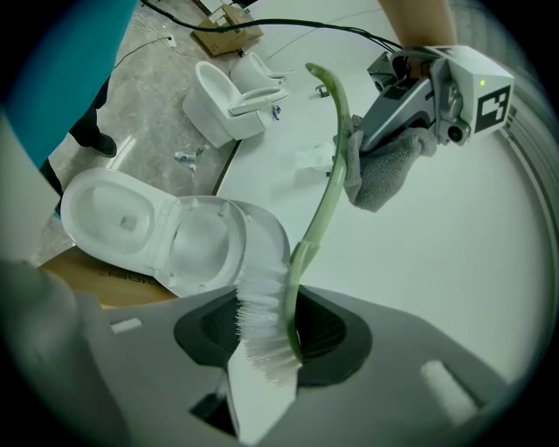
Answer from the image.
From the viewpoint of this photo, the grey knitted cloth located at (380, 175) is 0.094 m away.
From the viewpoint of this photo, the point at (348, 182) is 0.109 m away.
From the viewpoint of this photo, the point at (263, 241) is 0.393 m away.
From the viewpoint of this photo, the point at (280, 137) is 1.025 m away.
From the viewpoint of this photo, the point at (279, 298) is 0.087 m away.
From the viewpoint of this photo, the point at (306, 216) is 0.656 m away.
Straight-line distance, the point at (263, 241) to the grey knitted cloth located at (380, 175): 0.342 m.
